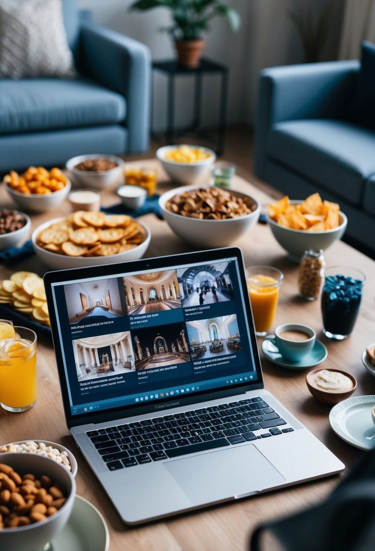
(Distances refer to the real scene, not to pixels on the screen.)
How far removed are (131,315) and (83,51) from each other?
3.31 m

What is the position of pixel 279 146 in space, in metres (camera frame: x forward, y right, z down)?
(3.18, 0.49, -0.68)

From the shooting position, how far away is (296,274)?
5.29 ft

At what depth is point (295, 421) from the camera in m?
1.02

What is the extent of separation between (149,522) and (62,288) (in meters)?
0.40

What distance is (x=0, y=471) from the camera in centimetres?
76

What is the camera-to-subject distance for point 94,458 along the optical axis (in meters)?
0.92

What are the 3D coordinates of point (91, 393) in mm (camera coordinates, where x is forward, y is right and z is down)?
(990, -158, 194)

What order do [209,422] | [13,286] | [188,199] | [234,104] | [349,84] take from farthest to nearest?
[234,104], [349,84], [188,199], [13,286], [209,422]

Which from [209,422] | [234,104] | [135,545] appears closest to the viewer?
[135,545]

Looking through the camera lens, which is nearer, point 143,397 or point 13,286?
point 143,397

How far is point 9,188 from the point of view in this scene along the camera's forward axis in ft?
6.18

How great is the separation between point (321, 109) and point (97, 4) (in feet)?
6.16

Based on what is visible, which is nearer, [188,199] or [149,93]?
[188,199]

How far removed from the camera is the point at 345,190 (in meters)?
2.79

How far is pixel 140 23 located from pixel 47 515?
4.23 m

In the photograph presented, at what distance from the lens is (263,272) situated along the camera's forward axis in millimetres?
1429

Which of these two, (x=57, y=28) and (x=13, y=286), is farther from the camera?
(x=57, y=28)

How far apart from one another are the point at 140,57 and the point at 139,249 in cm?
229

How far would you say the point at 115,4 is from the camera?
13.9ft

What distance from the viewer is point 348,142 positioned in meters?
2.98

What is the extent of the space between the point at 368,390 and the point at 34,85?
300cm

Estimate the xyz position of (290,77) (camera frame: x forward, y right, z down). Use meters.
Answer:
(3.20, 0.55, -1.05)
